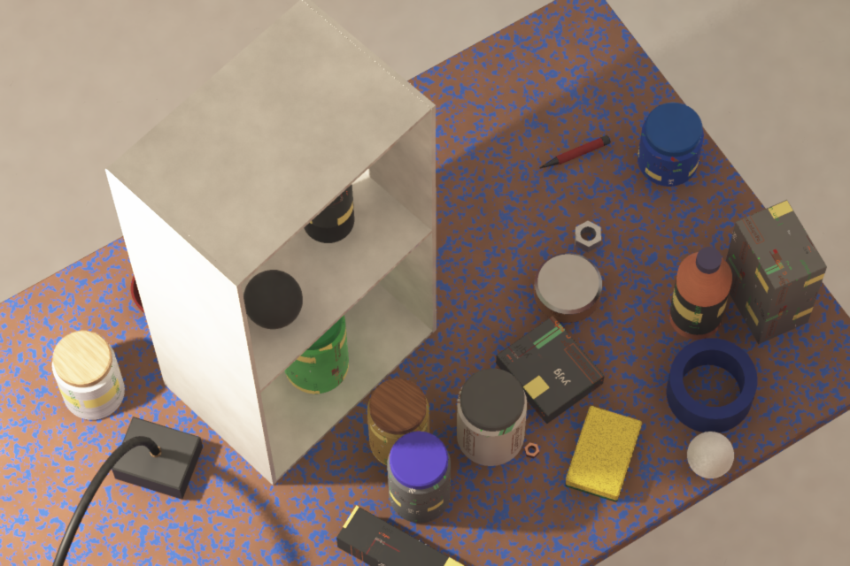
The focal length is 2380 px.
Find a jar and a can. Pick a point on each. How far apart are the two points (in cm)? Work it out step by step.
Jar: pixel (88, 375), depth: about 284.6 cm
Can: pixel (567, 287), depth: about 298.0 cm
Gap across the image: about 59.1 cm
Depth gap = 298.0 - 284.6 = 13.4 cm
Total distance = sqrt(gap across the image^2 + depth gap^2) = sqrt(59.1^2 + 13.4^2) = 60.6 cm
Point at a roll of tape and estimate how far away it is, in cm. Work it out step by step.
Position in the image: (724, 360)
Edge pixels: (700, 431), (723, 340)
Size in pixels = sqrt((723 - 700)^2 + (431 - 340)^2) = 94 px
Physical size: about 11.7 cm
Distance = focal length * physical size / size in pixels = 2380 * 11.7 / 94 = 296.2 cm
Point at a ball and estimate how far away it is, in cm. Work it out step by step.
Position in the image: (273, 299)
Edge pixels: (273, 270), (273, 328)
Size in pixels = 328 - 270 = 58 px
Physical size: about 6.5 cm
Distance = focal length * physical size / size in pixels = 2380 * 6.5 / 58 = 266.7 cm
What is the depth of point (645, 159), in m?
3.041
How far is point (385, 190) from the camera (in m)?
2.750
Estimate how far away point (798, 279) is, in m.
2.840
